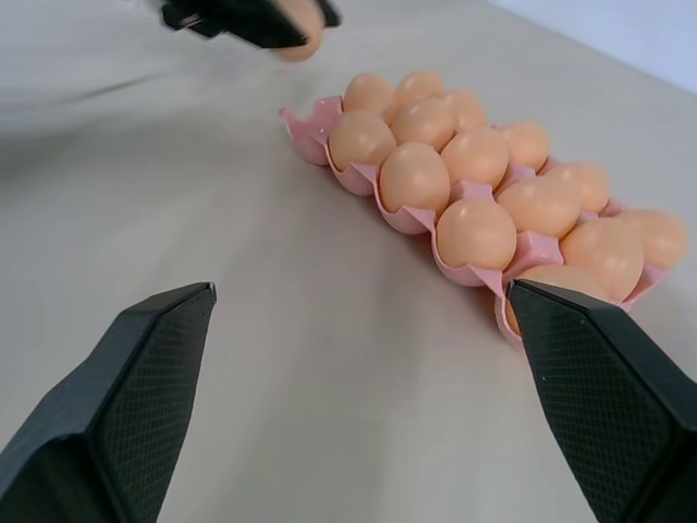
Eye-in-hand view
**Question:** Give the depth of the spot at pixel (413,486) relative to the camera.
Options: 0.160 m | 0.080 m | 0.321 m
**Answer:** 0.160 m

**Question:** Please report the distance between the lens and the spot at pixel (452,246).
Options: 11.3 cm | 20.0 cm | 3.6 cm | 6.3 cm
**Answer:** 20.0 cm

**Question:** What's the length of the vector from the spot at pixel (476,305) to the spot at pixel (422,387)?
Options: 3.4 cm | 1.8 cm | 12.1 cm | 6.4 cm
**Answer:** 6.4 cm

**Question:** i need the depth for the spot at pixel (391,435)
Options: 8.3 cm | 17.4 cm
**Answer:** 17.4 cm

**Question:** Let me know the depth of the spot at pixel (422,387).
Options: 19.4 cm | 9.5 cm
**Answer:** 19.4 cm

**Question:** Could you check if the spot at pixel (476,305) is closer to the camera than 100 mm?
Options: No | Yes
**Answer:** No

